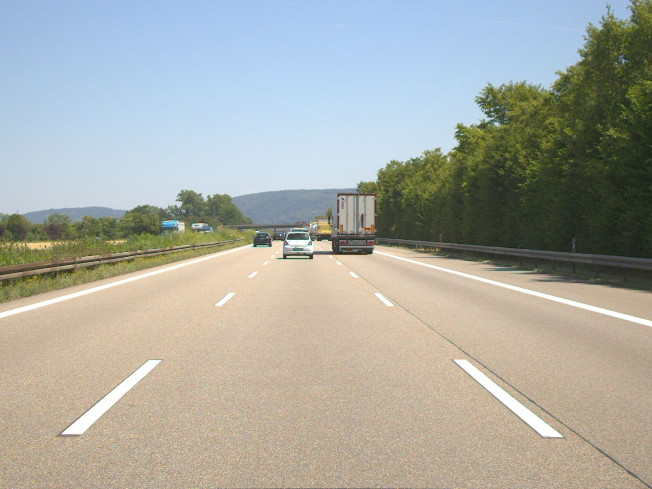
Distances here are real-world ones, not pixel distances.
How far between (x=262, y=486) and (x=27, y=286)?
82.3 feet

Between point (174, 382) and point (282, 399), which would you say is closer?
point (282, 399)

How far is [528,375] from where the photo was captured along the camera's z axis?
14667 mm

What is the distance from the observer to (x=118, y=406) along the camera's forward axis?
11946mm

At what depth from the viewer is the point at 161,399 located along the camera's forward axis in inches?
489

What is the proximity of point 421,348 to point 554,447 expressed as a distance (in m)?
8.16

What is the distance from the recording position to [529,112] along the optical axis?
2957 inches

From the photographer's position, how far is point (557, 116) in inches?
2793

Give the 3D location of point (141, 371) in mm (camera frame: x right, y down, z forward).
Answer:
(-1971, 1350, 14912)

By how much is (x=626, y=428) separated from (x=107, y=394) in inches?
189

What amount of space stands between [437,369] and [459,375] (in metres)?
0.56

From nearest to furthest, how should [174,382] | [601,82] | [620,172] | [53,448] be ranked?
[53,448]
[174,382]
[620,172]
[601,82]

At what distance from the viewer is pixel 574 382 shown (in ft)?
46.0

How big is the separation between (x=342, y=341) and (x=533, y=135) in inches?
2349

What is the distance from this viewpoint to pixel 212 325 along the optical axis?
22239 millimetres

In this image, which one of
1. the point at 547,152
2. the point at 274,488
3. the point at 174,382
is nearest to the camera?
the point at 274,488

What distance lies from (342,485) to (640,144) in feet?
128

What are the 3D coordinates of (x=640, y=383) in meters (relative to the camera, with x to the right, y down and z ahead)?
(3.15, 1.38, 13.97)

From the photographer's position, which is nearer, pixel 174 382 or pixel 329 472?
pixel 329 472

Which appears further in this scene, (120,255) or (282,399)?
(120,255)

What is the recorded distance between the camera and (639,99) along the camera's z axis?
5070cm

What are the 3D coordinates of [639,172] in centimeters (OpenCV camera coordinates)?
(1023, -235, 4561)

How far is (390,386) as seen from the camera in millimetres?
13710
